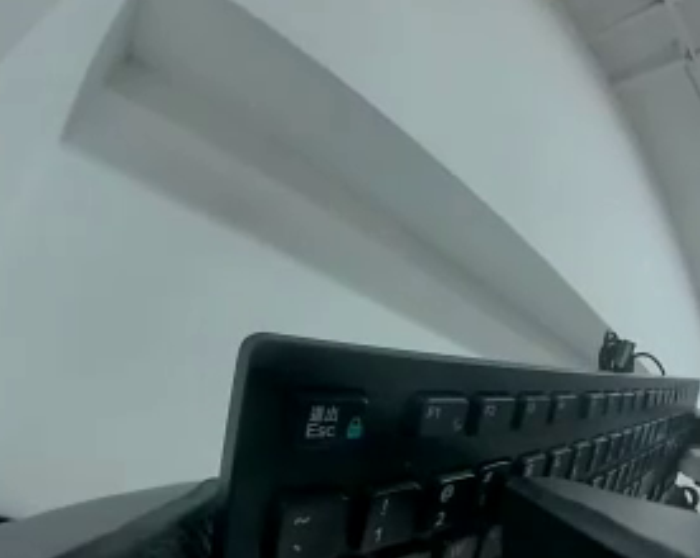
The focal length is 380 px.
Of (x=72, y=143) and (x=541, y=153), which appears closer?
(x=72, y=143)

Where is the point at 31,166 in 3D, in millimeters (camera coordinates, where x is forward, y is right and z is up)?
(314, -314, 113)

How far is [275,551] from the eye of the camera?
7.5 centimetres

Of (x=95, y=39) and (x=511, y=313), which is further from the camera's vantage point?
(x=511, y=313)

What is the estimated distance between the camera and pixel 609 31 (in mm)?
1495

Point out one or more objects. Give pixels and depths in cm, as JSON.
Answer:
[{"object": "keyboard", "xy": [396, 536], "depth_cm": 8.8}]

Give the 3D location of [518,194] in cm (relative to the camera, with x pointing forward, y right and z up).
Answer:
(61.8, 29.0, 14.9)

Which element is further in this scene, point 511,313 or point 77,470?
point 511,313

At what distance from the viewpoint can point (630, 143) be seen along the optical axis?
165.9 cm

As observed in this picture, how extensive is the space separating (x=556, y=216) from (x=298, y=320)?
56.8 cm

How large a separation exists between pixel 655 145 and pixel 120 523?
2.878m

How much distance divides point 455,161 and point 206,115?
1.124 feet

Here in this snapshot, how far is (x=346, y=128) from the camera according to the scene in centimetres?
47.3

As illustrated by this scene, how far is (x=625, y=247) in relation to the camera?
1.066m

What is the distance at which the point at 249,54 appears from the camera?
395mm

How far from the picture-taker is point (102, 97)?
0.394 m

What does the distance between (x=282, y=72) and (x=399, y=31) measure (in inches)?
8.33

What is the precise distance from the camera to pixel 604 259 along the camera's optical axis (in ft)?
2.899
